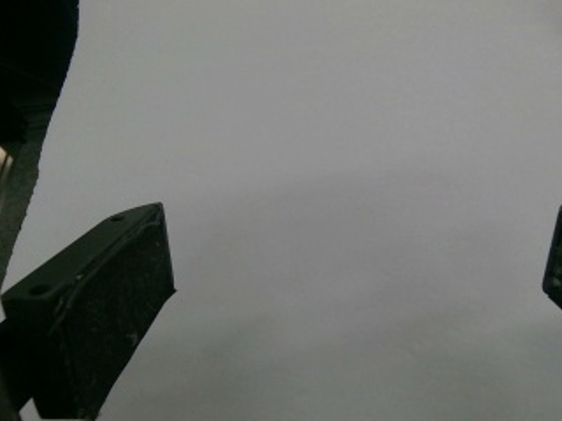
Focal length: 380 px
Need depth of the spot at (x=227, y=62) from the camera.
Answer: About 0.232 metres.
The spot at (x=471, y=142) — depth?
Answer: I'd say 0.170 metres.
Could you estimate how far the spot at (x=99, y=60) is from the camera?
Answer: 0.249 metres, roughly.
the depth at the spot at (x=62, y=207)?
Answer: Maybe 0.179 metres.
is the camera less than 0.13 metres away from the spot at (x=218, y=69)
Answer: no
